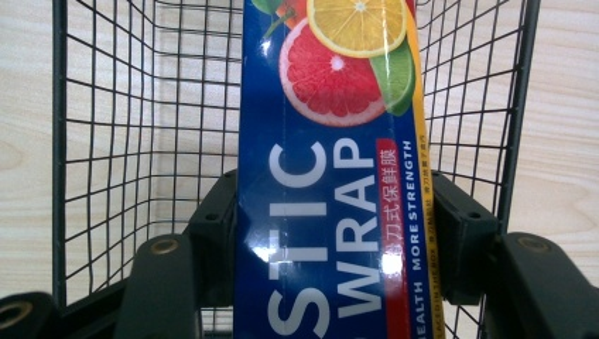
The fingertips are 6.7 cm off the table.
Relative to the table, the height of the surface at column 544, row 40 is 0.0 cm.
